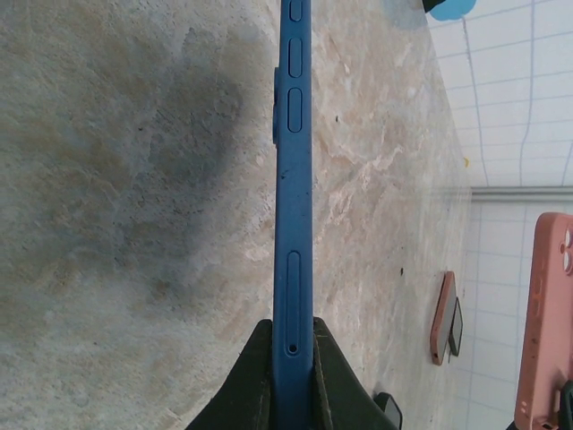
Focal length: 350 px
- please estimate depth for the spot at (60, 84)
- about 94 mm
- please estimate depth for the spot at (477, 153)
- about 753 mm
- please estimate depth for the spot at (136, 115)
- about 113 mm
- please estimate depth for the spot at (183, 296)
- about 132 mm
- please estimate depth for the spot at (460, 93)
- about 581 mm
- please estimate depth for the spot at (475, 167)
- about 811 mm
